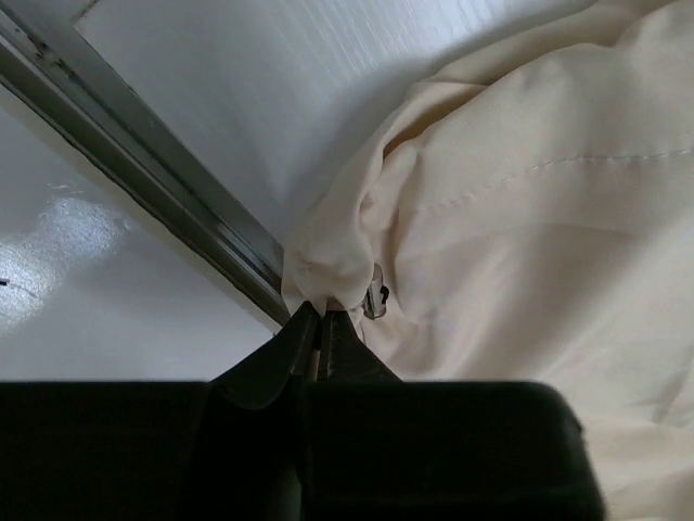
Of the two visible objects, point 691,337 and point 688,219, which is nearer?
point 688,219

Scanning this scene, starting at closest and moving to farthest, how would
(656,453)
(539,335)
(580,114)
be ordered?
1. (580,114)
2. (539,335)
3. (656,453)

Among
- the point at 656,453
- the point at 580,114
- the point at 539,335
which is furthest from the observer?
the point at 656,453

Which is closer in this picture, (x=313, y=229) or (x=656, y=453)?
(x=313, y=229)

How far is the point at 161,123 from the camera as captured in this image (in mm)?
119

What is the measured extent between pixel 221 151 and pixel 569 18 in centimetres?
9.7

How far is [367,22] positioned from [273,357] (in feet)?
0.263

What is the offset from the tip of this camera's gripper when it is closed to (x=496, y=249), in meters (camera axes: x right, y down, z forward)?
(0.063, -0.022, 0.006)

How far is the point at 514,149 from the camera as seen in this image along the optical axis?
128mm

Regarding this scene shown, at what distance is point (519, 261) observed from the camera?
6.38 inches

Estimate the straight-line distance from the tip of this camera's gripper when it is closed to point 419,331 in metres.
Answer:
0.047

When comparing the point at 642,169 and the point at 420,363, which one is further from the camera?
the point at 420,363

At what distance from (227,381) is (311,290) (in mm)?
61

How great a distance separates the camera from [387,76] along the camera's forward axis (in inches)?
4.23

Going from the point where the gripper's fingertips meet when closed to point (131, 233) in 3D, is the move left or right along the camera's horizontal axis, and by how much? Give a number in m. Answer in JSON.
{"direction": "left", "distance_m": 0.062}

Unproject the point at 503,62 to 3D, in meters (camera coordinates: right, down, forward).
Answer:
(0.042, -0.052, 0.109)

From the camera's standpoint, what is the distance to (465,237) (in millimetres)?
150

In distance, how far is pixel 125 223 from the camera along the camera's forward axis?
0.135 m

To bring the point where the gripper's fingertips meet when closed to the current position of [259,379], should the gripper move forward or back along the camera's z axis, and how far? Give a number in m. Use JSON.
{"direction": "back", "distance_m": 0.068}

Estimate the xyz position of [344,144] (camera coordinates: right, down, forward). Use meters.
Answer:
(0.002, -0.034, 0.122)

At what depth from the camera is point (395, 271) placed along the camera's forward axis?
15.7cm

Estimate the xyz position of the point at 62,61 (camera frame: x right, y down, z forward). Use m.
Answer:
(-0.072, -0.053, 0.110)

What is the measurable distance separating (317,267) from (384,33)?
0.070 meters

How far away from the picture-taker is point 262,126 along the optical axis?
4.65 inches

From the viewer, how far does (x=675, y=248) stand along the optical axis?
152 millimetres

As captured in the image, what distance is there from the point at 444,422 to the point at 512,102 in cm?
11.0

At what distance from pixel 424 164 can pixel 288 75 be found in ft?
0.155
